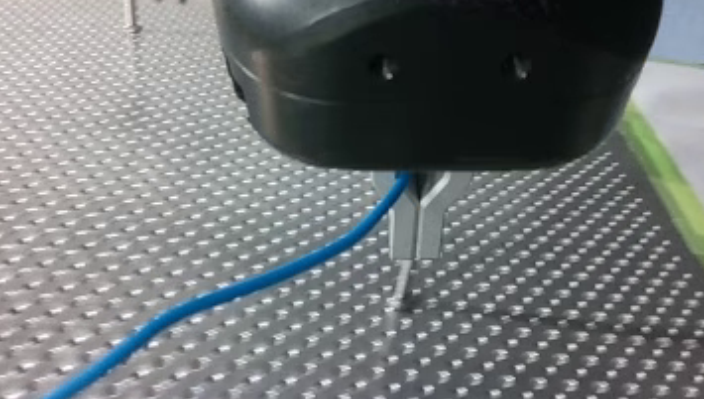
Query: depth from camera for the spot at pixel (10, 380)
In inches, please.
Result: 12.6 inches
Query: How far back from the lens is the spot at pixel (635, 306)? In inches, please.
Result: 16.8 inches
Query: Please tell me the depth of the spot at pixel (153, 183) as seen from the camera. In inches, please.
Result: 18.6 inches
Query: Say the depth of the spot at pixel (179, 116). In inches, please.
Result: 22.0 inches
